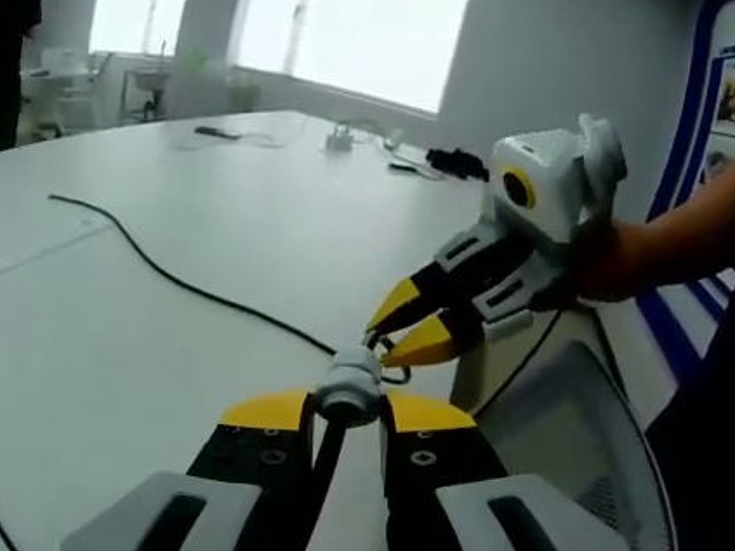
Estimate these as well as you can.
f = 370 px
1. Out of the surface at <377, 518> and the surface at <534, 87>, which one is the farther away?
The surface at <534, 87> is further away.
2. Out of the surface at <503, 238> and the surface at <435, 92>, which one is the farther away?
The surface at <435, 92> is further away.
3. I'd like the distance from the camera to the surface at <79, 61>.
Estimated at 2.20 metres.
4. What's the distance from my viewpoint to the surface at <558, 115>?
Maybe 1.93 metres.
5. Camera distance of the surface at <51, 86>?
Estimated at 1.97 metres.
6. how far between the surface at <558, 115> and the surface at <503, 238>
Estimated: 2.24 metres.
